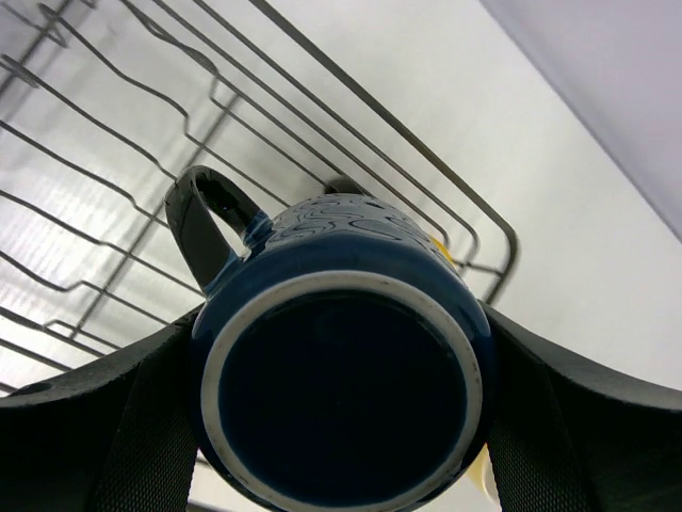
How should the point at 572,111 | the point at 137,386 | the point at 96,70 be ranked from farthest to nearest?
the point at 572,111, the point at 96,70, the point at 137,386

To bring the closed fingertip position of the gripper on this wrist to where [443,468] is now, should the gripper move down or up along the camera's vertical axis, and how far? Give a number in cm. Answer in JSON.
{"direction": "down", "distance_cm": 3.3}

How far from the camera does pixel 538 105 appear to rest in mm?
420

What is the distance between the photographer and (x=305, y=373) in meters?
0.096

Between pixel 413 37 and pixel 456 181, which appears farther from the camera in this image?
pixel 456 181

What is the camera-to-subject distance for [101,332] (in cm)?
30.4

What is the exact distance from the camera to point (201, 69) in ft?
0.985

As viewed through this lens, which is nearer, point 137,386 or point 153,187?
point 137,386

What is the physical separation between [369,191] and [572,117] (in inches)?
9.82

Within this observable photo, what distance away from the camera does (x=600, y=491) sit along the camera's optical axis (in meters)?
0.070

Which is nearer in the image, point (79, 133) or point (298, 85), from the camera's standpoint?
point (79, 133)

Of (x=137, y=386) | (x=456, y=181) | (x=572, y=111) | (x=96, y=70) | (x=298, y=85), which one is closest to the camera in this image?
(x=137, y=386)

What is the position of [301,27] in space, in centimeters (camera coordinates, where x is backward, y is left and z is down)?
(-32.3, 3.6, -18.0)

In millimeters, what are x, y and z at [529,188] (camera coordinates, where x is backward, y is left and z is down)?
(-431, -188, -72)

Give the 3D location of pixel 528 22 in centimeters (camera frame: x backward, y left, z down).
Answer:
(-39.2, -17.1, -22.3)

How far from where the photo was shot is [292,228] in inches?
4.39

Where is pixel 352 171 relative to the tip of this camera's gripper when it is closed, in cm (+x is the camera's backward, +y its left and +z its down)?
(-20.5, -0.6, -9.2)

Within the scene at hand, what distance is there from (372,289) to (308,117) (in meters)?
0.272

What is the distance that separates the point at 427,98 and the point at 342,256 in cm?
32.4

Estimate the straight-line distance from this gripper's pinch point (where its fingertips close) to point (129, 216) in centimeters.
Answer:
21.9

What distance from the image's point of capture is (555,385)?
82 millimetres

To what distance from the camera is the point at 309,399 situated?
0.097m

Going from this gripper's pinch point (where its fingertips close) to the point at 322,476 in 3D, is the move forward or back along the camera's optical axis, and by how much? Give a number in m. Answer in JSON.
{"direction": "back", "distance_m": 0.048}

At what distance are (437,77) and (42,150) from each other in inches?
12.35

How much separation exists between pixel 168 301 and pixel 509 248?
0.329m

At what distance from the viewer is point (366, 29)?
34.3cm

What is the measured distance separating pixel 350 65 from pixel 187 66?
127mm
